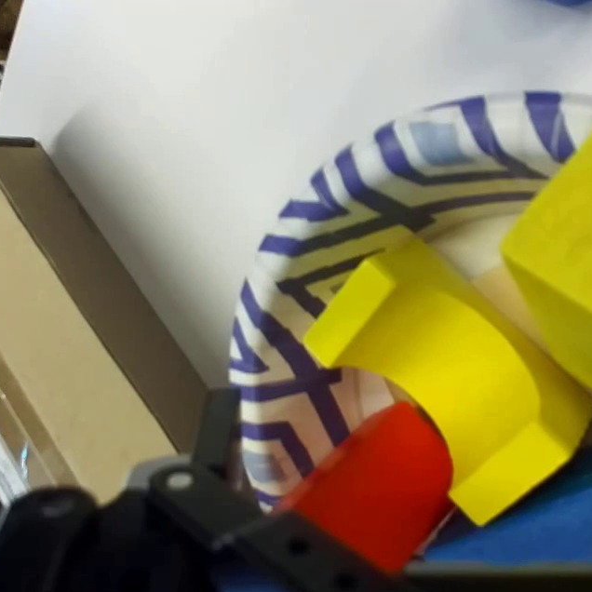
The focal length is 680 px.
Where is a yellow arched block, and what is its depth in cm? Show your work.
Location: (411, 327)
Edge pixels: (350, 277), (547, 475)
Size in the image = √((547 - 350)² + (475 - 277)²) = 279 px
True size ≈ 6.4 cm
Depth = focal length × true size / size in the image = 680 × 6.4 / 279 = 15.6 cm
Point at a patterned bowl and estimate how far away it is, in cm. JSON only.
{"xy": [440, 178], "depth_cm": 15.3}
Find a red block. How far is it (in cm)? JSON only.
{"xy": [403, 480], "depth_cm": 17.0}
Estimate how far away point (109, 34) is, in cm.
26.8
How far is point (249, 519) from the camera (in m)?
0.099
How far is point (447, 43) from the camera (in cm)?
18.0
